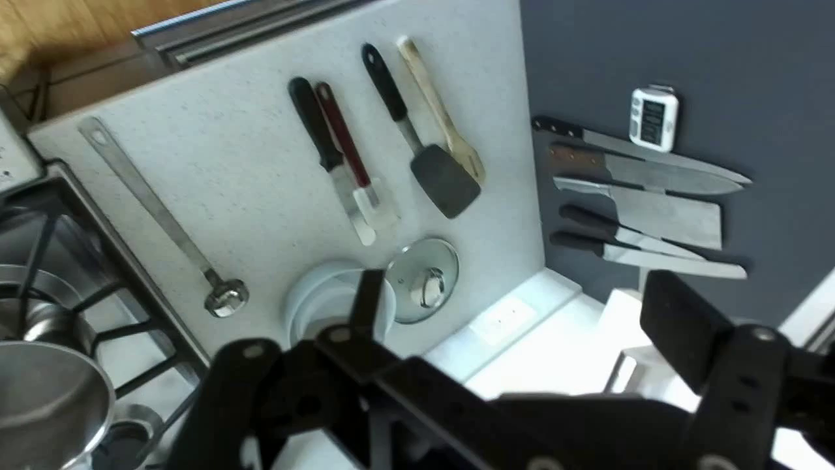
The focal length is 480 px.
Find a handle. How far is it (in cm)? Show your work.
Position in the image: (300, 89)
Endpoints: (294, 77), (334, 167)
Span in pixels = sqrt((334 - 294)^2 + (167 - 77)^2) = 98 px
True span ≈ 12.8 cm
Depth = focal length * true span / span in pixels = 480 * 12.8 / 98 = 62.7 cm
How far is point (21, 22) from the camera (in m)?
1.074
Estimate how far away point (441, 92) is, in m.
0.755
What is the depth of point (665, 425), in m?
0.090
